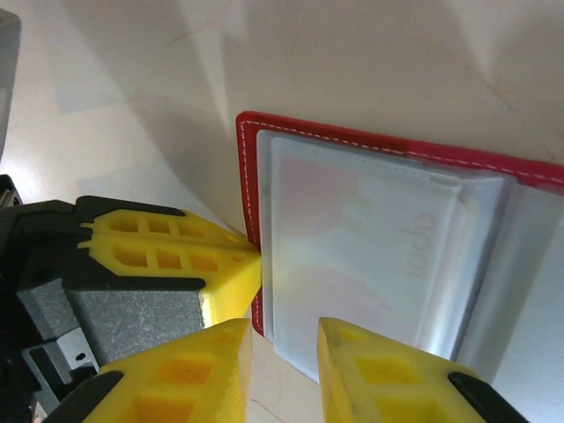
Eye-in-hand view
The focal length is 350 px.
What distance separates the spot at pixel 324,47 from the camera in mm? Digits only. 93
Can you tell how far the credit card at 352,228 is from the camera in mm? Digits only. 98
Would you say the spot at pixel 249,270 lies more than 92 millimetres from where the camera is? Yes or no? Yes.
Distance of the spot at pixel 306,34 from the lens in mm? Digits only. 96
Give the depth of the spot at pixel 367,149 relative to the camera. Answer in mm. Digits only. 93
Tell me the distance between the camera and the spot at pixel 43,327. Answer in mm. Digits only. 95
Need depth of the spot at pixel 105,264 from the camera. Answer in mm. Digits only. 100
